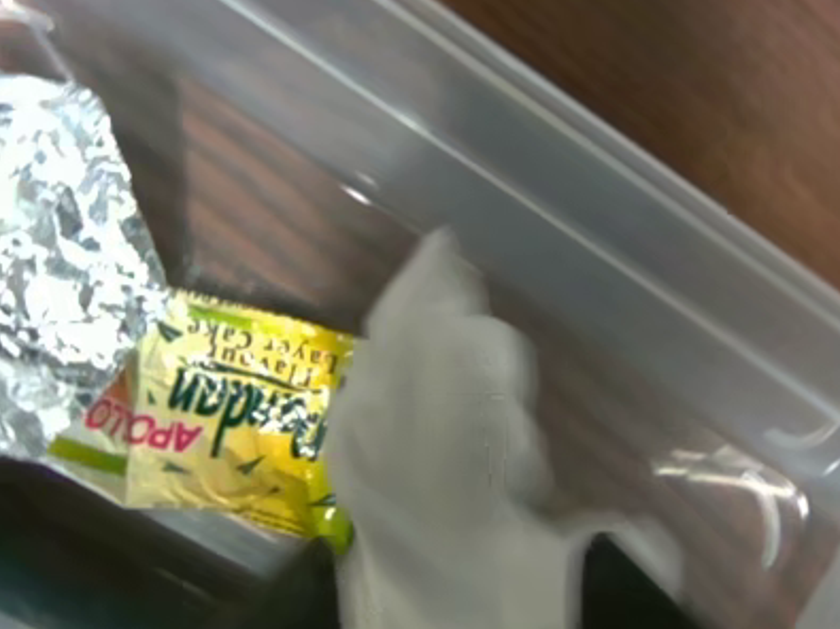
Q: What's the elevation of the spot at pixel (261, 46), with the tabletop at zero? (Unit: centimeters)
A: Its height is 0.0 cm.
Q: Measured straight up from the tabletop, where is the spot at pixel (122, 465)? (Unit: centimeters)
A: It's 2.0 cm up.
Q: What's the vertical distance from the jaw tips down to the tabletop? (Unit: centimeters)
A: I'd estimate 10.3 cm.
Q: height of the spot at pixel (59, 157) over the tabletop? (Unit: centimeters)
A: It's 2.7 cm up.
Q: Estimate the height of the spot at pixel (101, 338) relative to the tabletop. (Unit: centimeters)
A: Its height is 1.6 cm.
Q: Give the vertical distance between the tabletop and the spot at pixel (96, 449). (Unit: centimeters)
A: It's 2.1 cm up.
